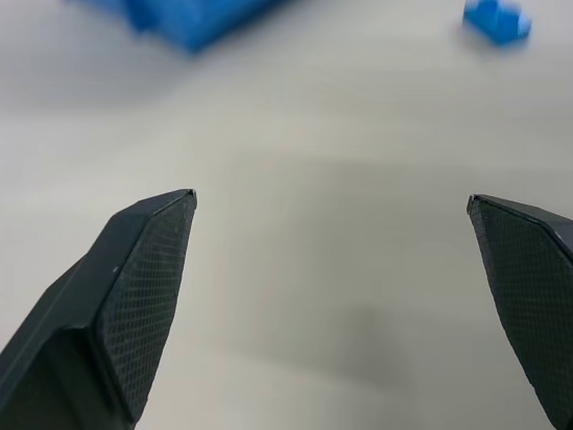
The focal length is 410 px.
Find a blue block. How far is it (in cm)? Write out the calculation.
Position in the image: (500, 20)
Edges: (485, 35), (509, 3)
Apparent span = √((509 − 485)² + (35 − 3)²) = 40 px
True span ≈ 1.9 cm
Distance = focal length × true span / apparent span = 410 × 1.9 / 40 = 19.5 cm
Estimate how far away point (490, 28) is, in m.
0.192
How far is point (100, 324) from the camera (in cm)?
5.7
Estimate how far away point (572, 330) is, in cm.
6.5
